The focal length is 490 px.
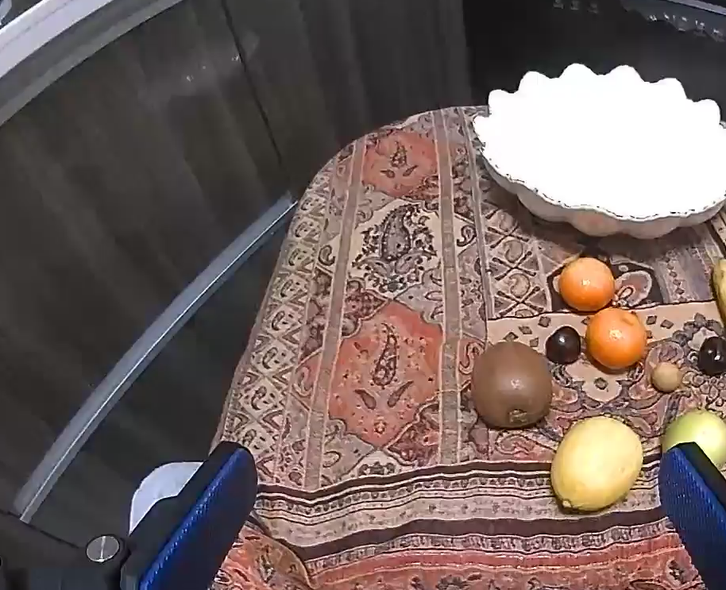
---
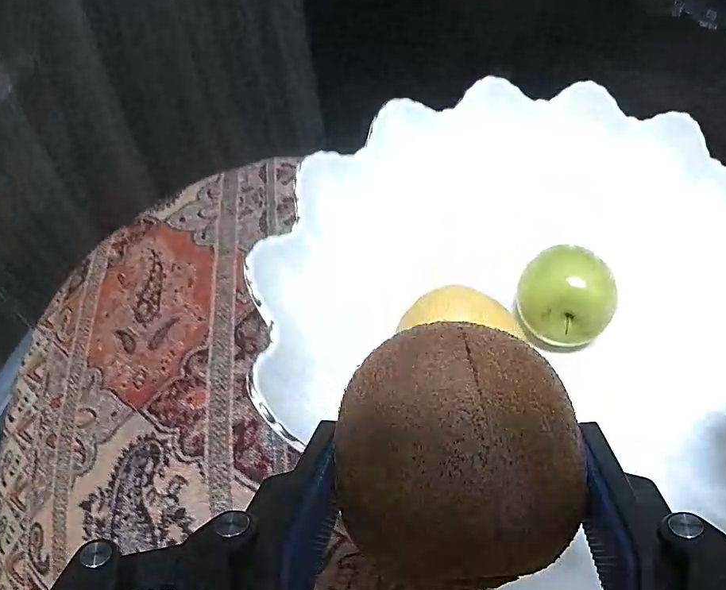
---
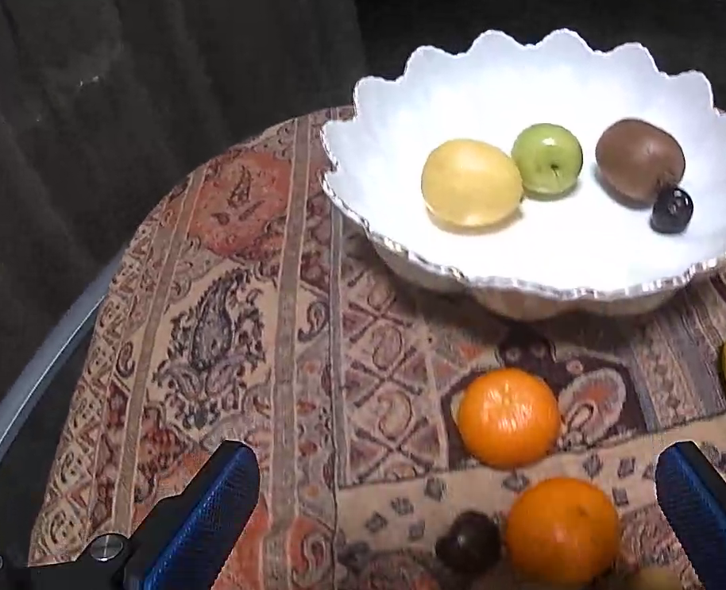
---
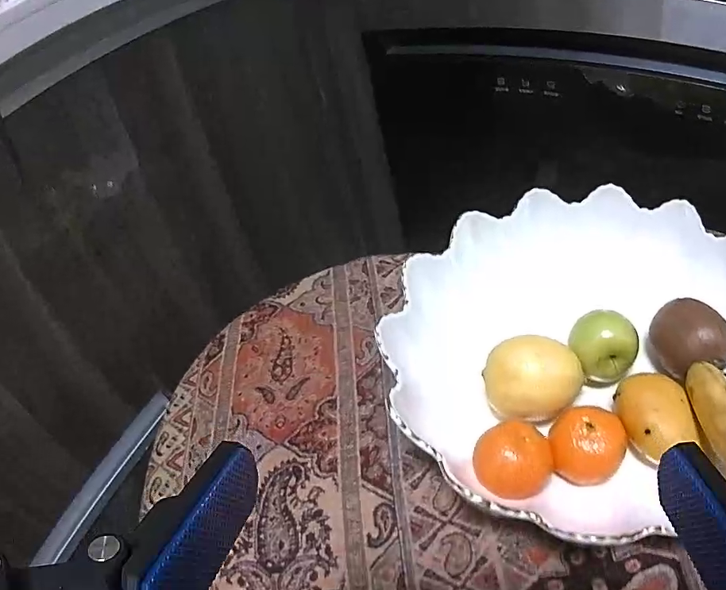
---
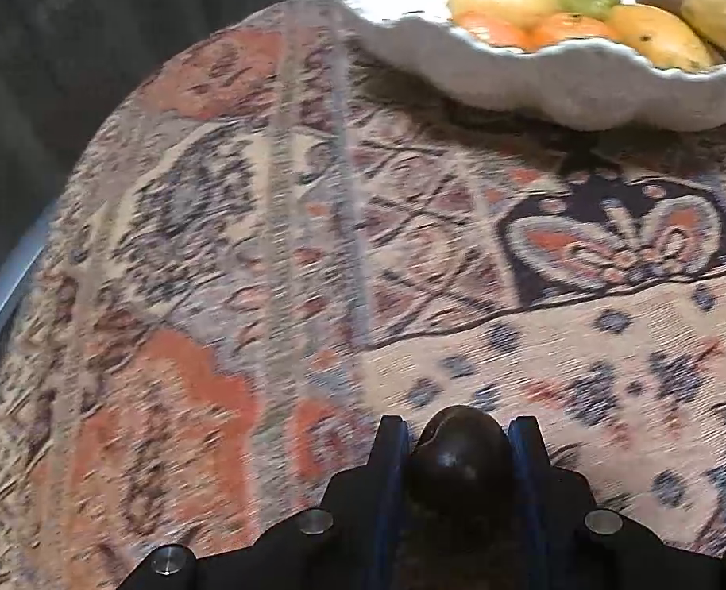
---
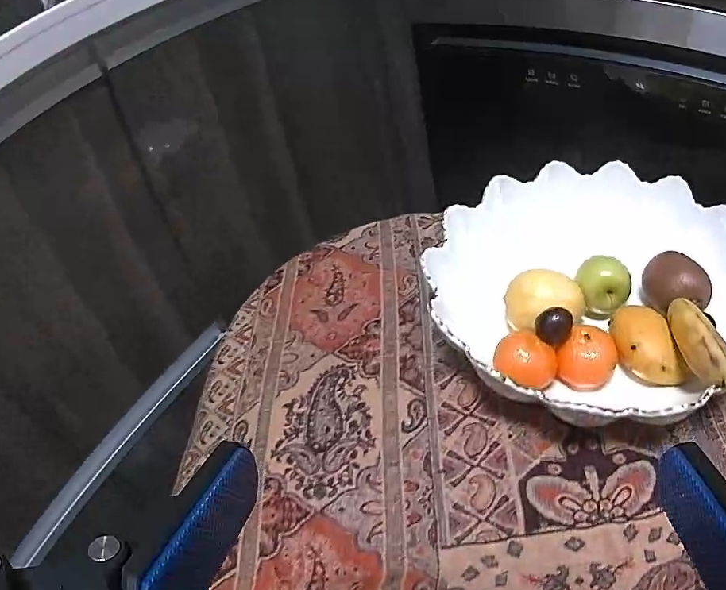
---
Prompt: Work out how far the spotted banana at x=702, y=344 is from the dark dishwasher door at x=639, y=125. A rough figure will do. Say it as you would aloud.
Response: three hundred forty-eight millimetres

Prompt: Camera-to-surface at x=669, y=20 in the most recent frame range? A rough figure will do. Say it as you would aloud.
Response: three hundred eighty millimetres

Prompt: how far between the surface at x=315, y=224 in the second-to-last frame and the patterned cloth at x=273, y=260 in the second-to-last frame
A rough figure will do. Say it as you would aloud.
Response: twenty-four millimetres

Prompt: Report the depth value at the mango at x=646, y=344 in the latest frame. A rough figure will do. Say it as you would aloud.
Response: three hundred four millimetres

